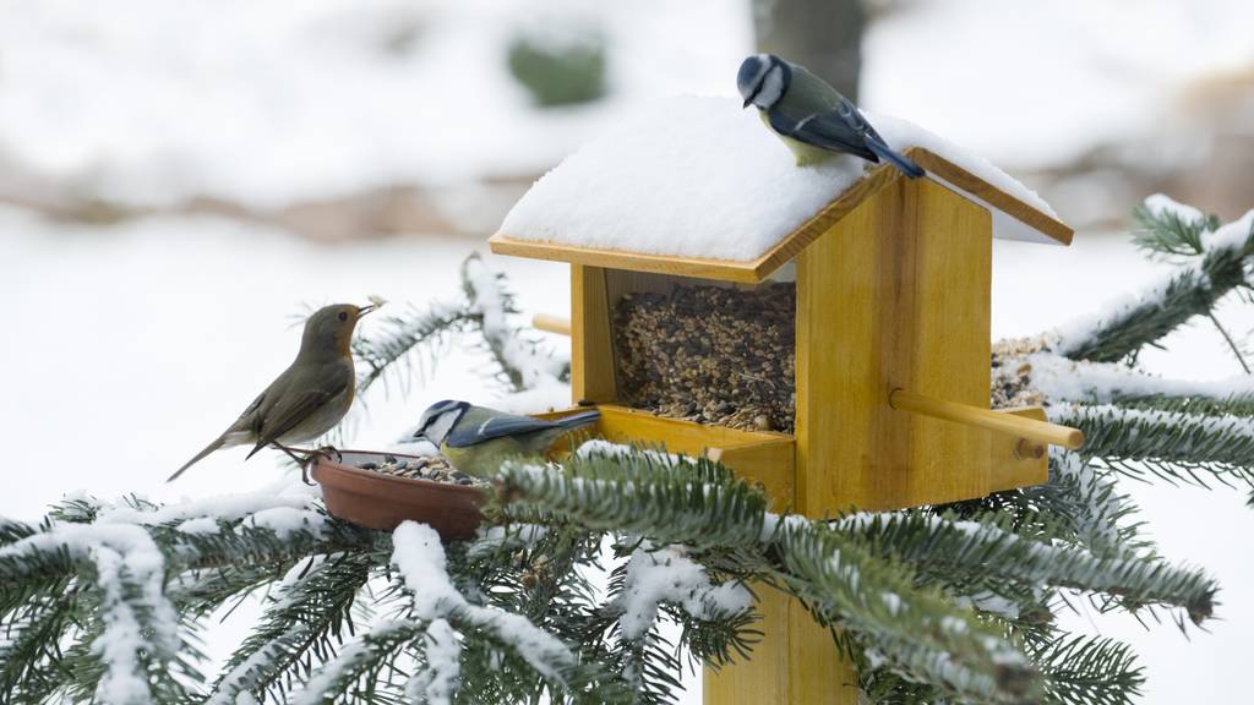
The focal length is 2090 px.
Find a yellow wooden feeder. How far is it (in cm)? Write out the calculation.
Position in the image: (846, 373)
Edges: (707, 700), (972, 173)
Span in pixels = √((972 − 707)² + (700 − 173)²) = 590 px
Actual span ≈ 31.3 cm
Distance from the camera = focal length × actual span ÷ span in pixels = 2090 × 31.3 ÷ 590 = 110.9 cm
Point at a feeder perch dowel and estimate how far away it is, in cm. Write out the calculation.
Position in the image: (988, 419)
Edges: (888, 397), (1084, 442)
Span in pixels = √((1084 − 888)² + (442 − 397)²) = 201 px
Actual span ≈ 10.1 cm
Distance from the camera = focal length × actual span ÷ span in pixels = 2090 × 10.1 ÷ 201 = 105.0 cm
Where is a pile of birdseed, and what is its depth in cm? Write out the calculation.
Position in the image: (710, 354)
Edges: (615, 342), (794, 365)
Span in pixels = √((794 − 615)² + (365 − 342)²) = 180 px
Actual span ≈ 10.2 cm
Distance from the camera = focal length × actual span ÷ span in pixels = 2090 × 10.2 ÷ 180 = 118.4 cm
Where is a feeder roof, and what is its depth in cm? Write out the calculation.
Position in the image: (732, 192)
Edges: (507, 217), (1034, 192)
Span in pixels = √((1034 − 507)² + (217 − 192)²) = 528 px
Actual span ≈ 28.1 cm
Distance from the camera = focal length × actual span ÷ span in pixels = 2090 × 28.1 ÷ 528 = 111.2 cm
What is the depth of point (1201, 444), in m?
1.115
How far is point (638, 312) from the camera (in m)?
1.240
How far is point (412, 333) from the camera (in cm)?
139.5
